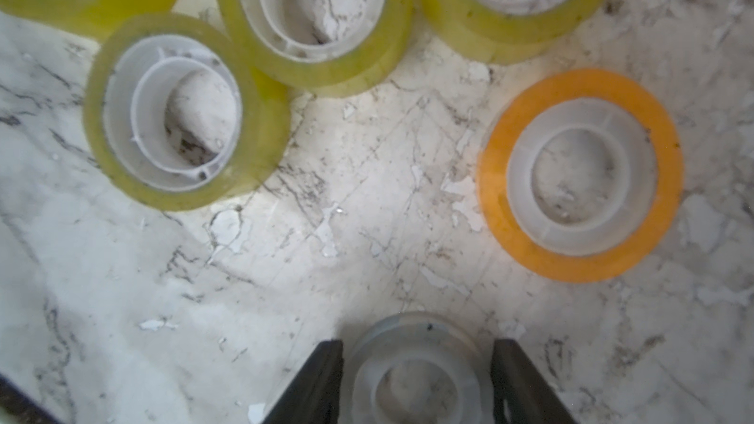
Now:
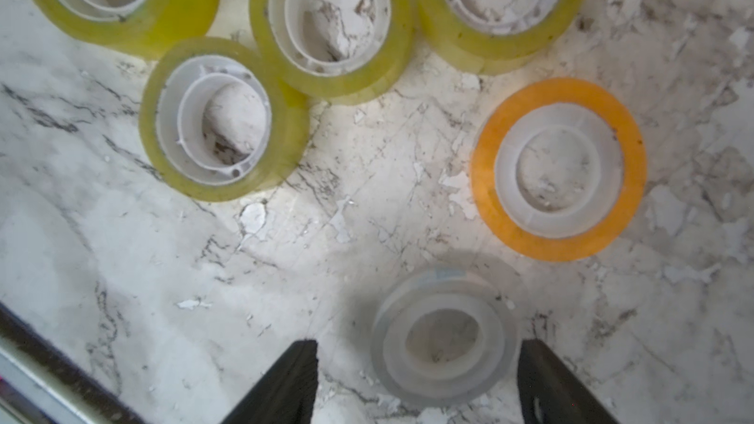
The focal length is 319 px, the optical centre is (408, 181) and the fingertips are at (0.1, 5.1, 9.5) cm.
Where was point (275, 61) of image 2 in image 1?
[246, 43]
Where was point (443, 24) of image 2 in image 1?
[450, 0]
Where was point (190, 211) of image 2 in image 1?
[153, 218]
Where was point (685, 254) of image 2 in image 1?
[721, 273]
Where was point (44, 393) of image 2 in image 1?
out of view
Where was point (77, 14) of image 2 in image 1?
out of view
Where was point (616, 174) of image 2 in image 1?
[649, 182]
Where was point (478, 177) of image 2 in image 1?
[487, 183]
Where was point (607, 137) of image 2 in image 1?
[639, 139]
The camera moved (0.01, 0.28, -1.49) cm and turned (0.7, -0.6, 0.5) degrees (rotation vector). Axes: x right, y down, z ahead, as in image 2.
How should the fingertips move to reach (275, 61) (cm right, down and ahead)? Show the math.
Same point in image 1: (246, 43)
Lens distortion: small
Without the rotation = (246, 43) rotated by (-0.7, 0.6, -0.5) degrees = (250, 50)
Shift in x = 250 - 275 = -25 px
Pixels from centre = 250 - 408 = -158 px
Depth = (focal length * move right - pixels from centre * move ahead) / shift = (319 * 0.01 - (-158) * (-1.49)) / (-25) = (3.19 - 235.42) / (-25) = -232.23 / (-25) = 9.3 cm
Right of the camera ≈ -3.9 cm
Down from the camera ≈ -3.2 cm
Offset = (right, down, depth) - fingertips = (-3.9, -3.2, 9.3) - (0.1, 5.1, 9.5) = (-4.0, -8.3, -0.2) cm
Between the fingers? no
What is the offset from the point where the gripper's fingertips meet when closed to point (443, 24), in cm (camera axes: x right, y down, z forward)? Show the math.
Same point in image 1: (450, 0)
Lens distortion: small
Without the rotation = (450, 0) rotated by (-0.7, 0.6, -0.5) degrees = (452, 4)
Shift in y = 4 - 24 = -20 px
Pixels from centre = 4 - 181 = -177 px
Depth = (focal length * move down - pixels from centre * move ahead) / shift = (319 * 0.28 - (-177) * (-1.49)) / (-20) = (89.32 - 263.73) / (-20) = -174.41 / (-20) = 8.7 cm
Right of the camera ≈ 1.0 cm
Down from the camera ≈ -4.0 cm
Offset = (right, down, depth) - fingertips = (1.0, -4.0, 8.7) - (0.1, 5.1, 9.5) = (0.9, -9.1, -0.8) cm
Between the fingers? no
